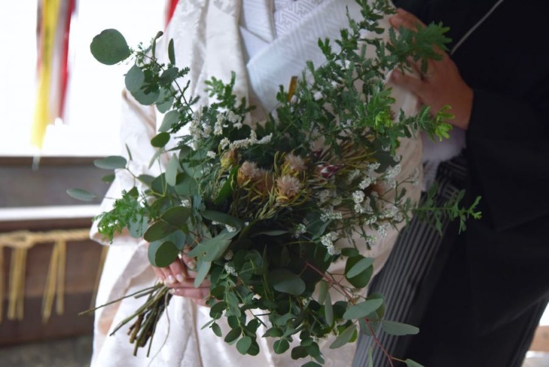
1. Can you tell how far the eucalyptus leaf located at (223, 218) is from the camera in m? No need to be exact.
1.2 metres
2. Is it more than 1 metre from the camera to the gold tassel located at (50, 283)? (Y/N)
Y
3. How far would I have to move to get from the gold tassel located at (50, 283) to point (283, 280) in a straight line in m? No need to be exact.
1.5 metres
